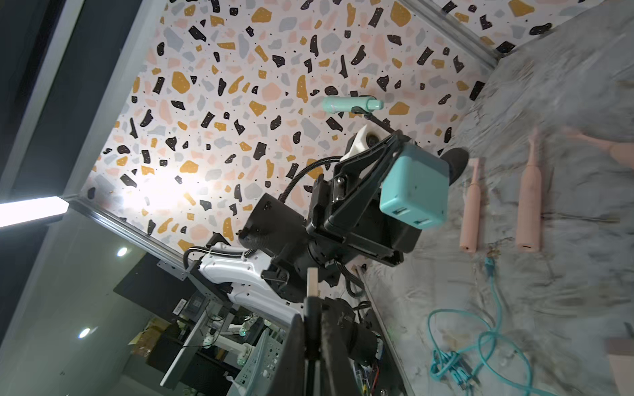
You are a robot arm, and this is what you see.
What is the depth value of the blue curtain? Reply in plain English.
I can't spot any blue curtain.

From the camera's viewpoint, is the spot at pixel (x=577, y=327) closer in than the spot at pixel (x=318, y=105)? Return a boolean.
True

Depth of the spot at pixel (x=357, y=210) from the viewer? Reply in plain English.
The depth of the spot at pixel (x=357, y=210) is 18.0 cm.

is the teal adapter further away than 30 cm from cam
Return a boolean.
False

